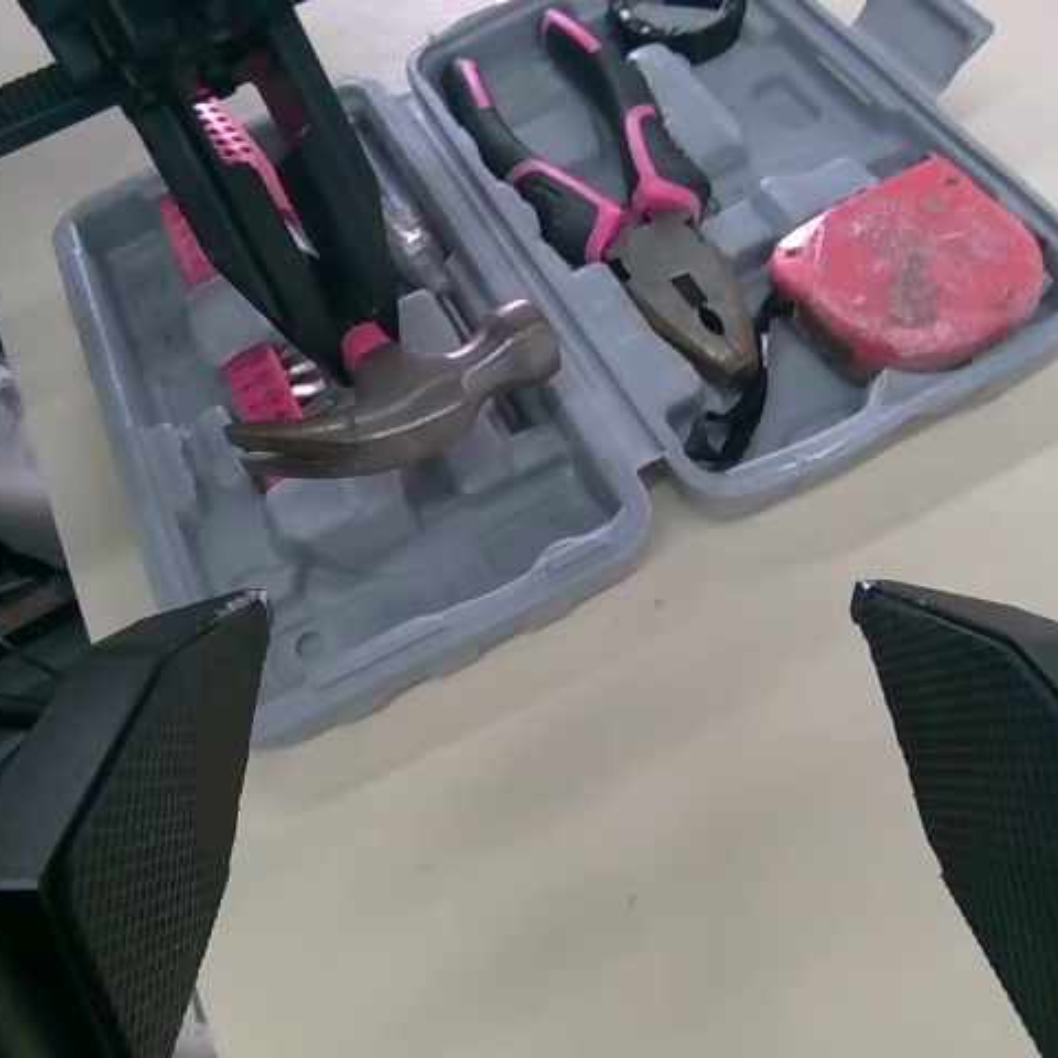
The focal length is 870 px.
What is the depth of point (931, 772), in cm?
8.8
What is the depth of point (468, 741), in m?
0.21
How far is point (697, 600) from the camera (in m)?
0.21
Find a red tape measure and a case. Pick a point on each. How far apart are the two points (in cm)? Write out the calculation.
Red tape measure: at (909, 265), depth ≈ 22.1 cm
Case: at (437, 560), depth ≈ 21.8 cm
Difference across the image ≈ 14.1 cm
Depth difference = 22.1 − 21.8 = 0.3 cm
Distance = √(difference across the image² + depth difference²) = √(14.1² + 0.3²) = 14.1 cm
